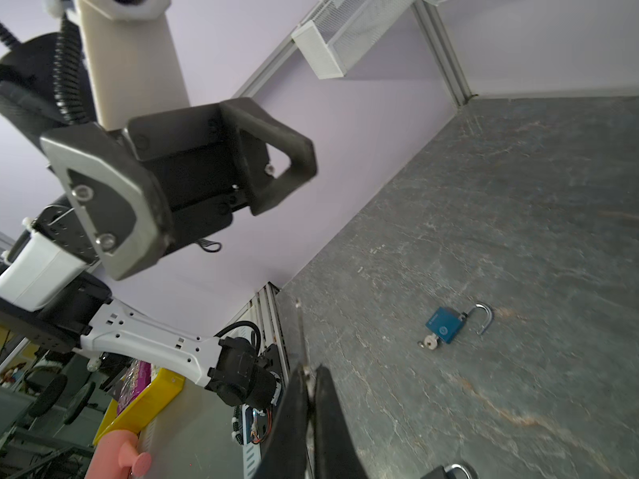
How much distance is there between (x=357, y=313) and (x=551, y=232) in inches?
12.33

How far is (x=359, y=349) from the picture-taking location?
0.469 m

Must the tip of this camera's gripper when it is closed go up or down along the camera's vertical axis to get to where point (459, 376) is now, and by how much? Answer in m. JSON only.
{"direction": "down", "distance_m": 0.114}

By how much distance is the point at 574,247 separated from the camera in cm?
35.3

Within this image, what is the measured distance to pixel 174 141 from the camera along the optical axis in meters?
0.142

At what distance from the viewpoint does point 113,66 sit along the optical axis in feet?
0.411

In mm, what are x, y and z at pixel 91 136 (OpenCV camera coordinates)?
(-96, -40, 107)

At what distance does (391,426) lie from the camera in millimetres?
368

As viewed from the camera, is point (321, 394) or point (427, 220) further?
point (427, 220)

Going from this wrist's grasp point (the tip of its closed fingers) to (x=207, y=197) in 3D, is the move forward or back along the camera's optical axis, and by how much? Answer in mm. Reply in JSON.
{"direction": "forward", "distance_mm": 70}

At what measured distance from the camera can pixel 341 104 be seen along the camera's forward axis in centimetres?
65.8

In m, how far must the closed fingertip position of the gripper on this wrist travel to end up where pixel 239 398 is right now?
0.406

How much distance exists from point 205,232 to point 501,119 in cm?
65.3

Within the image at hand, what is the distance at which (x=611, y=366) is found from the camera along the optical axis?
10.84 inches

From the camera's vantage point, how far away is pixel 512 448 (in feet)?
0.938

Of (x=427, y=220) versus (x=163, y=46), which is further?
(x=427, y=220)

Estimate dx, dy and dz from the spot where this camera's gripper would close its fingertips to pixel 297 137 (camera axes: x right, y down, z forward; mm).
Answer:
(-5, -90, 22)

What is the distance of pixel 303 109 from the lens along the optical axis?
2.092ft

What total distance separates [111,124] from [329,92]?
0.595 metres

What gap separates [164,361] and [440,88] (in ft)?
2.749

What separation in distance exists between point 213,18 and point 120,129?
21.49 inches

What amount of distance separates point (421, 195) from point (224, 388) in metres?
0.515

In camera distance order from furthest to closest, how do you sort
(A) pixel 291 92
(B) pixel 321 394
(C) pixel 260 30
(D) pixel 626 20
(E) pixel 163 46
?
(A) pixel 291 92
(C) pixel 260 30
(D) pixel 626 20
(E) pixel 163 46
(B) pixel 321 394

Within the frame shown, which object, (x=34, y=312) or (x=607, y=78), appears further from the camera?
(x=607, y=78)

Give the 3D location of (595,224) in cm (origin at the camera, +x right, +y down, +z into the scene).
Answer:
(34.7, -1.9, 35.4)

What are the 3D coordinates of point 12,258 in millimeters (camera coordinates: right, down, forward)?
(-343, 20, 286)

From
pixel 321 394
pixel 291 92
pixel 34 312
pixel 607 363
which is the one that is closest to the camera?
pixel 321 394
